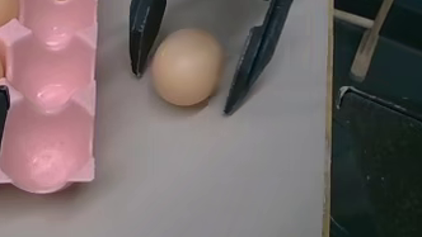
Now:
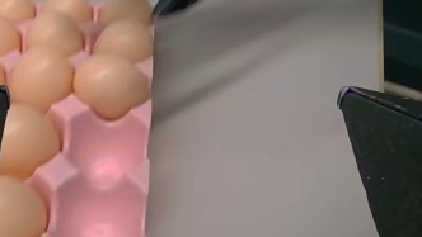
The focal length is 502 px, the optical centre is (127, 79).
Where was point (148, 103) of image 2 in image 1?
[94, 25]
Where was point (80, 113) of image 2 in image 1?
[23, 38]
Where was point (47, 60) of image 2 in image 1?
out of view
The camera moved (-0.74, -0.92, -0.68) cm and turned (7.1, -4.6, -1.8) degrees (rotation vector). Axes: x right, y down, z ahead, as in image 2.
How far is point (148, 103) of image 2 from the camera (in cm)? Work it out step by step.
Same point in image 1: (94, 25)
Lens distortion: small
Without the rotation = (94, 25) rotated by (-7.1, 4.6, 1.8) degrees = (135, 87)
Parallax in y = 87 − 103 = -16 px
Pixels from centre = 87 − 79 = 8 px
Depth = (focal length × move down − pixels from centre × move ahead) / parallax = (502 × (-0.92) − 8 × (-0.68)) / (-16) = (-461.84 − (-5.44)) / (-16) = -456.4 / (-16) = 28.5 cm
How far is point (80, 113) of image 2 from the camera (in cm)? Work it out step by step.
Same point in image 1: (23, 38)
Lens distortion: small
Without the rotation = (23, 38) rotated by (-7.1, 4.6, 1.8) degrees = (65, 98)
Parallax in x = 65 − 80 = -15 px
Pixels from centre = 65 − 127 = -62 px
Depth = (focal length × move right − pixels from centre × move ahead) / parallax = (502 × (-0.74) − (-62) × (-0.68)) / (-15) = (-371.48 − 42.16) / (-15) = -413.64 / (-15) = 27.6 cm
